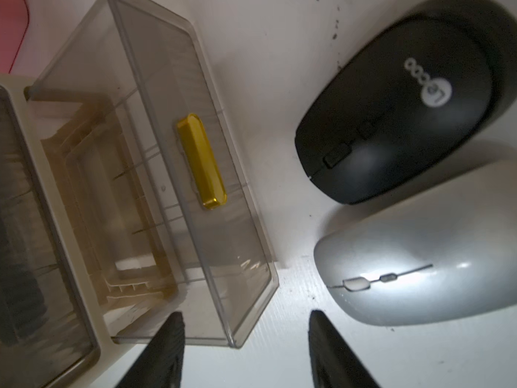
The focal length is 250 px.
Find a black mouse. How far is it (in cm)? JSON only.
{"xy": [435, 77], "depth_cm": 9.4}
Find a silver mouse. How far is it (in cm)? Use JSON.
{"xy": [485, 242], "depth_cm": 10.4}
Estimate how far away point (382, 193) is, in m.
0.122
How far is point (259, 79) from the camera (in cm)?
16.0
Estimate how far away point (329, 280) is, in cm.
14.9
